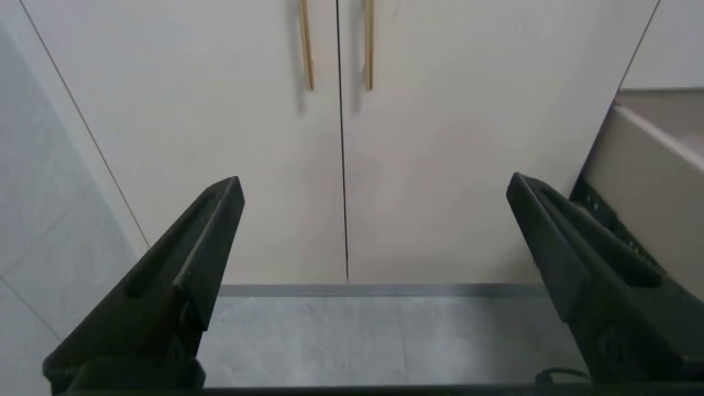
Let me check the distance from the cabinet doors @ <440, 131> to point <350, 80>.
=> The cabinet doors @ <440, 131> and point <350, 80> are 5.8 inches apart.
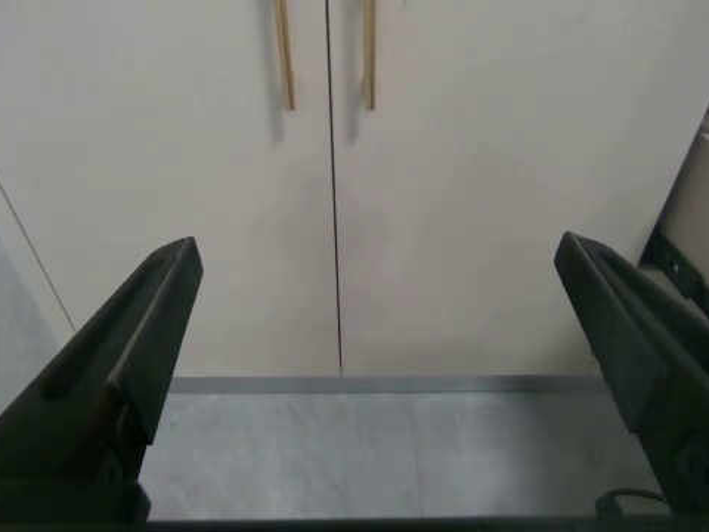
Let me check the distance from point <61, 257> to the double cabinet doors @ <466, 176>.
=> Point <61, 257> and the double cabinet doors @ <466, 176> are 19.1 inches apart.
